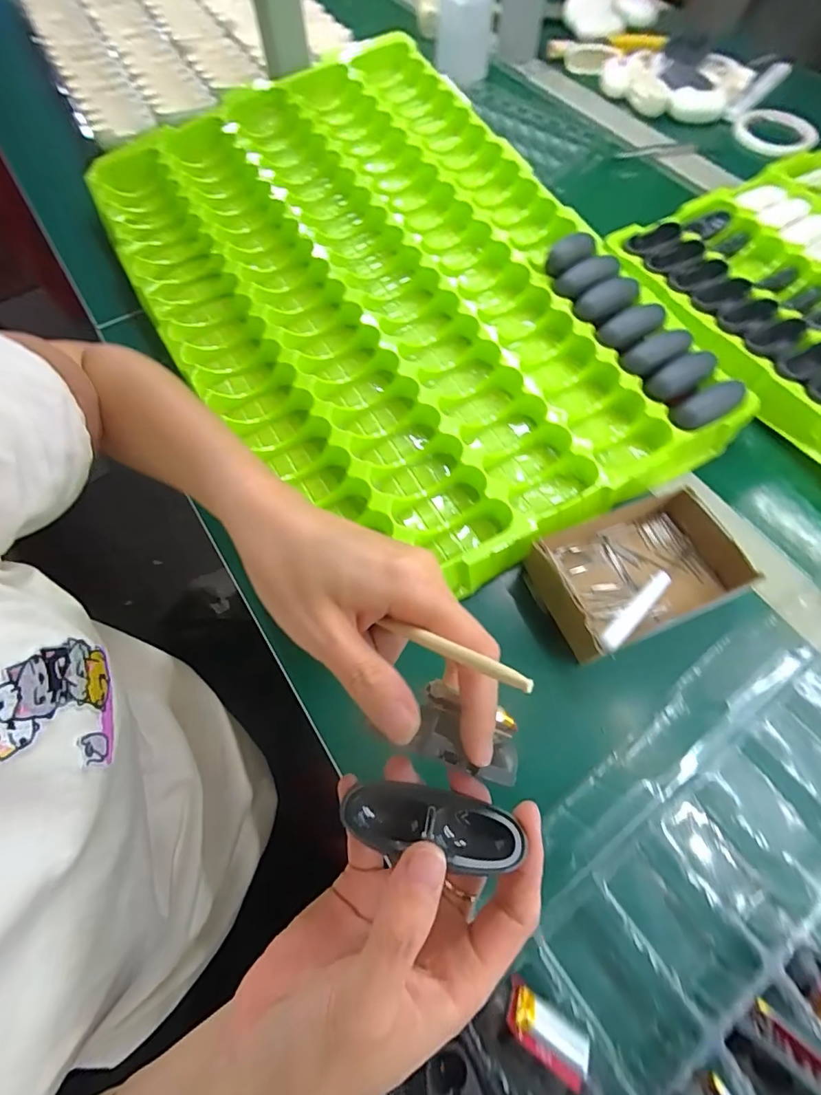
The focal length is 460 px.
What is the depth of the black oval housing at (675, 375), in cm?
36.9
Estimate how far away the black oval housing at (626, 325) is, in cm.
38.7
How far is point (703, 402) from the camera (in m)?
0.349
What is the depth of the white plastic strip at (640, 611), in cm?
28.6
